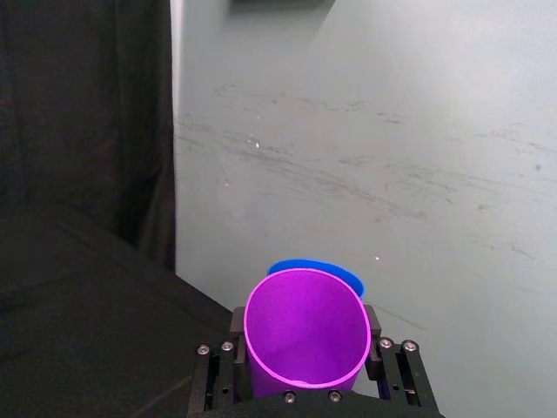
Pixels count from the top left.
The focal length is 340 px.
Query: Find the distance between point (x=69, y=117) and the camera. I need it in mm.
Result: 732 mm
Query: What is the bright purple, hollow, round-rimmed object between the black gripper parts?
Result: Cup
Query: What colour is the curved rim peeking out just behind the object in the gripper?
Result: Bright blue
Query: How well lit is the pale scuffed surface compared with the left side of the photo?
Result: The pale surface is brightly lit, while the left side is very dark.
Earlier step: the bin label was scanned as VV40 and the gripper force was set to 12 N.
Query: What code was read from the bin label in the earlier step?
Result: The bin label was scanned as VV40.
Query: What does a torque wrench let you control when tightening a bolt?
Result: It lets you control how much turning force is applied to the bolt.
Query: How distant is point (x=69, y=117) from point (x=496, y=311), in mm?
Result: 881 mm
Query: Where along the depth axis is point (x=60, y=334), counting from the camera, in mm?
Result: 383 mm
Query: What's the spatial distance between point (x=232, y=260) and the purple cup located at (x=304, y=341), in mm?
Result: 720 mm
